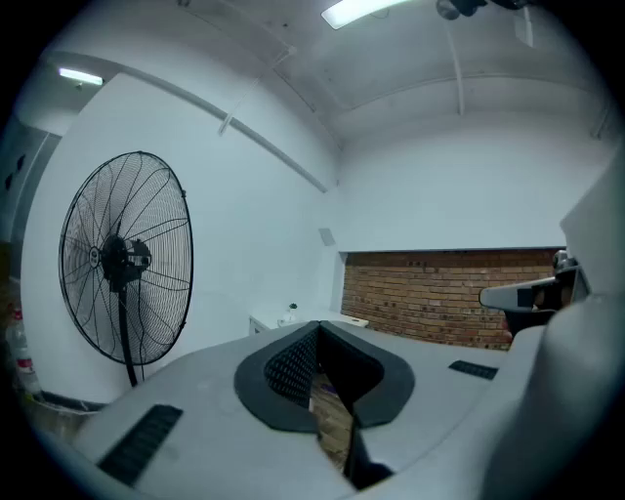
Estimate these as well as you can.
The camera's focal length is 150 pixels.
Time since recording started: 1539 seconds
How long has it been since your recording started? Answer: It has been 1539 seconds since the recording started.
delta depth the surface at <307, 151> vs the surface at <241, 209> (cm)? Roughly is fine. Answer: 43
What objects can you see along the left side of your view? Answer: a black fan and a plastic bottle
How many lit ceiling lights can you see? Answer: two
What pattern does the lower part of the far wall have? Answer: rows of brown bricks
